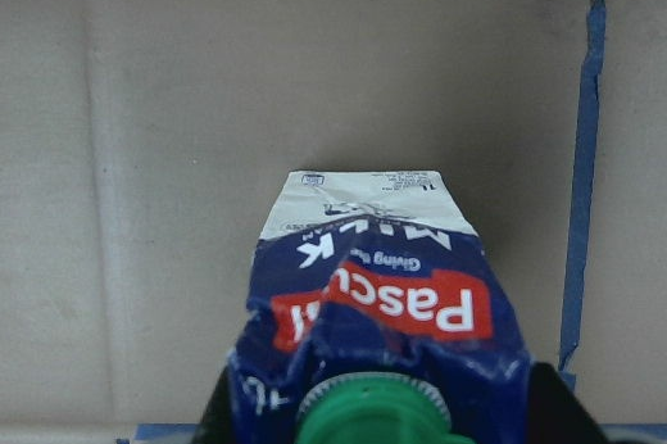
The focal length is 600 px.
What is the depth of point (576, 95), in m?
0.28
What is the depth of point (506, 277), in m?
0.30
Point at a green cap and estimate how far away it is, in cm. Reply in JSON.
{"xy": [371, 426], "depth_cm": 11.1}
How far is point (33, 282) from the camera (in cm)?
30.2
